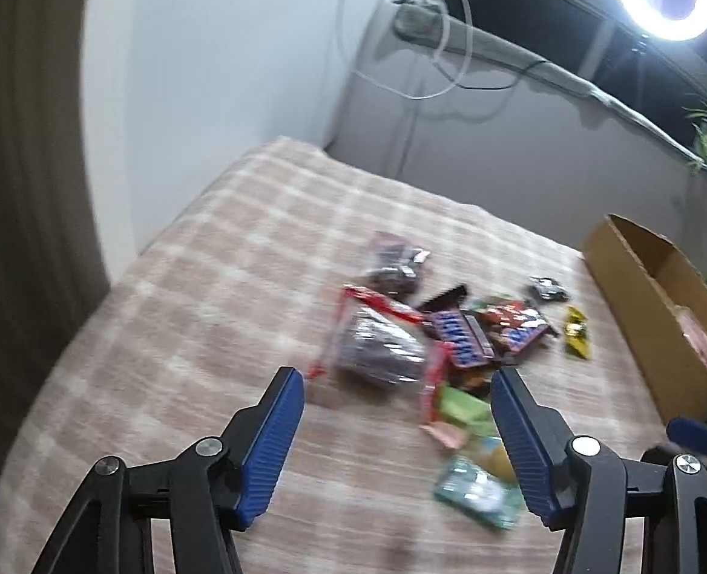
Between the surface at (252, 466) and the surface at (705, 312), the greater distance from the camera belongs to the surface at (705, 312).
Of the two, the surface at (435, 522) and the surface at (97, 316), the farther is the surface at (97, 316).
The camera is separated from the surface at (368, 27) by 583 millimeters.
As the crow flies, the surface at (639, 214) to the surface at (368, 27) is 735 millimeters.
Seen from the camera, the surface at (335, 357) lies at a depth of 208 millimeters.
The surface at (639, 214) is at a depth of 676 millimeters.
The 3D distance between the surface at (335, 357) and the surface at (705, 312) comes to 445 millimeters.
